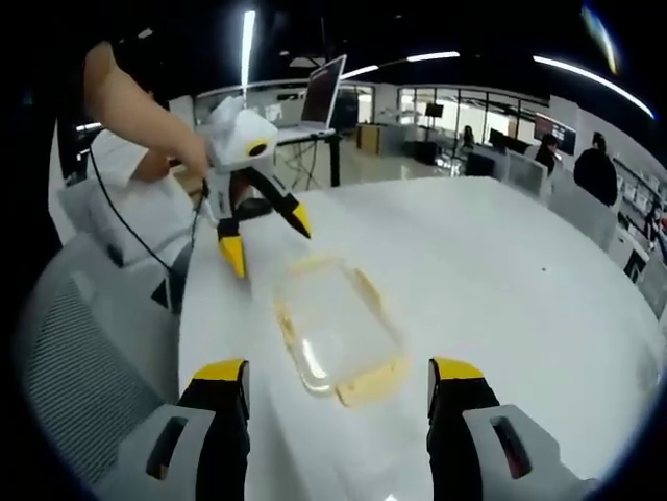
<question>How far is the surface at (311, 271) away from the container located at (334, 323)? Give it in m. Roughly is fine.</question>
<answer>0.09 m</answer>
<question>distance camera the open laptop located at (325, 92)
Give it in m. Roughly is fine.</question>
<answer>0.52 m</answer>
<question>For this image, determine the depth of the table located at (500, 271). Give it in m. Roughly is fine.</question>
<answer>0.30 m</answer>
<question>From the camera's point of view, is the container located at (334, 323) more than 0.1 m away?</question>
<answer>Yes</answer>
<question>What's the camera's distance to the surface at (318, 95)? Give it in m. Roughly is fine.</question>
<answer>0.58 m</answer>
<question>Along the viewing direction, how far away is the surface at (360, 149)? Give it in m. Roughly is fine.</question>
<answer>4.55 m</answer>
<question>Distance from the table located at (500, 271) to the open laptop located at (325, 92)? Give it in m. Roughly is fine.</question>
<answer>0.64 m</answer>
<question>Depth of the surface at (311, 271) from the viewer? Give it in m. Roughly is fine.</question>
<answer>0.31 m</answer>
